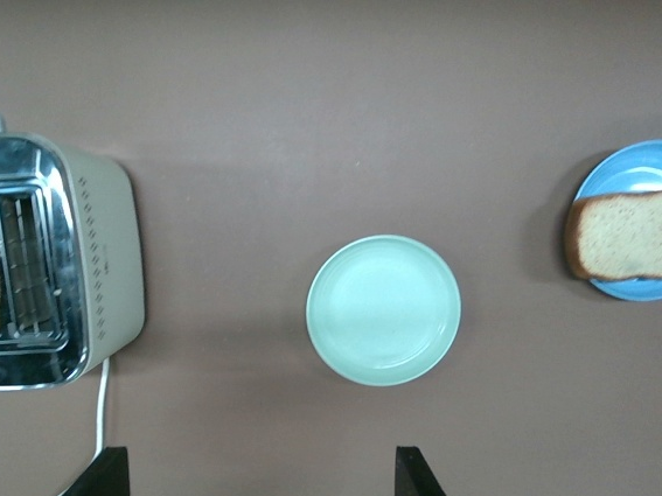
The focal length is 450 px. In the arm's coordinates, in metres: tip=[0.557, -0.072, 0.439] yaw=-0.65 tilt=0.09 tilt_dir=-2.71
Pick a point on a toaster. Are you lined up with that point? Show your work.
Toaster: at (53, 204)
Where the gripper would land: (298, 275)
Gap right in the picture ≈ -0.224 m
Gap up in the picture ≈ 0.096 m
Picture right, in the arm's axes = (cos(yaw), sin(yaw)) = (cos(-0.65), sin(-0.65)) = (0.796, -0.605)
Picture up, in the arm's axes = (-sin(yaw), cos(yaw)) = (0.605, 0.796)
Move = gap right × picture right + gap up × picture up = -0.224 × (0.796, -0.605) + 0.096 × (0.605, 0.796) = (-0.120, 0.212) m
Target = tip + move = (0.557, -0.072) + (-0.120, 0.212) = (0.437, 0.140) m
Distance to move = √((-0.120)² + 0.212²) = 0.244 m
Lined up (within 0.02 m)? 0.244 ≥ 0.02, so no
